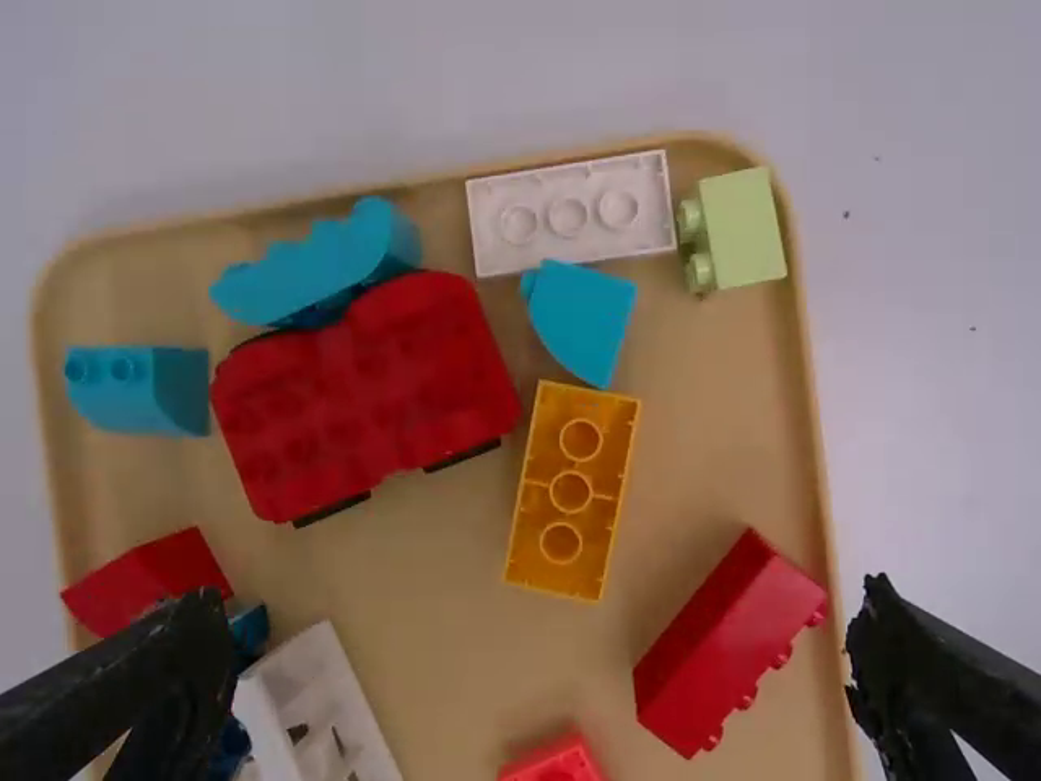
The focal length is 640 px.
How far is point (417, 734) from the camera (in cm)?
23.1
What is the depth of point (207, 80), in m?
0.236
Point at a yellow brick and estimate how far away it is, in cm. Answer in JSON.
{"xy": [571, 490], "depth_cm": 19.9}
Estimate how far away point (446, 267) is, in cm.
22.4
